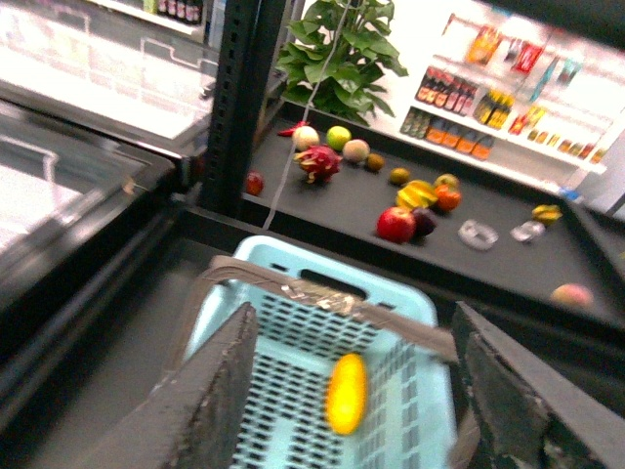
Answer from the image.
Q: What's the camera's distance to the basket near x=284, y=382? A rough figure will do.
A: That's 615 mm.
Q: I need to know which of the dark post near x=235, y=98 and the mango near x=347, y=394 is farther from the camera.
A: The dark post is further.
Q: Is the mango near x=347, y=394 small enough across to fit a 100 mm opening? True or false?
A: True
